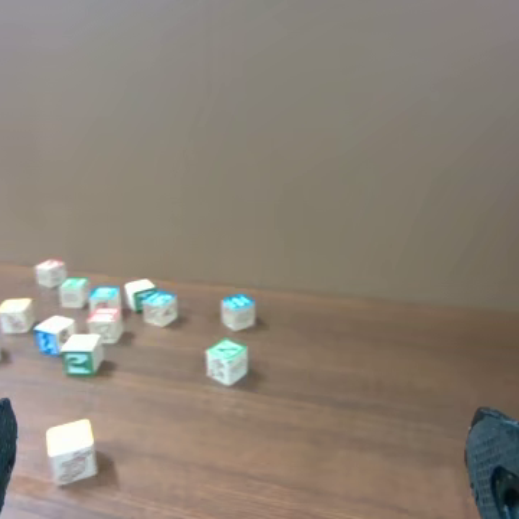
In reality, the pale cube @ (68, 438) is 0.031 m wide.
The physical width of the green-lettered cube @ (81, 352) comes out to 0.040 m.
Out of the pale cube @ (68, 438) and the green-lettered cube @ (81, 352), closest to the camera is the pale cube.
